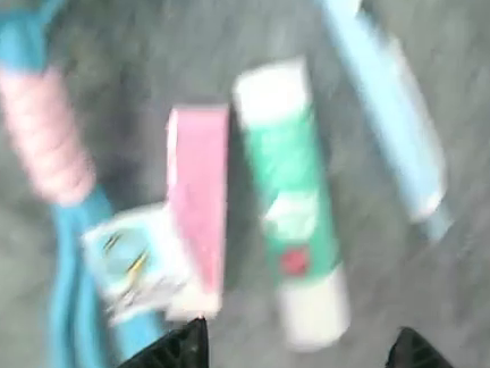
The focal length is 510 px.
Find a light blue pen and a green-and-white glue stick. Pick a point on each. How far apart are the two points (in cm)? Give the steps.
Light blue pen: at (371, 55), depth ~ 14.5 cm
Green-and-white glue stick: at (272, 97), depth ~ 13.9 cm
Gap across the image ~ 3.1 cm
Depth gap = 14.5 - 13.9 = 0.6 cm
Distance = sqrt(gap across the image**2 + depth gap**2) = sqrt(3.1**2 + 0.6**2) = 3.2 cm
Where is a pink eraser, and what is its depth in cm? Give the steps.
Position in the image: (197, 142)
Opposite edges: (172, 211), (226, 213)
Apparent size = sqrt((226 - 172)**2 + (213 - 211)**2) = 54 px
Physical size ~ 1.5 cm
Distance from the camera = focal length * physical size / apparent size = 510 * 1.5 / 54 = 14.2 cm
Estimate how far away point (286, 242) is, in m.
0.15
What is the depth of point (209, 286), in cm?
15.3
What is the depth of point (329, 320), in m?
0.16
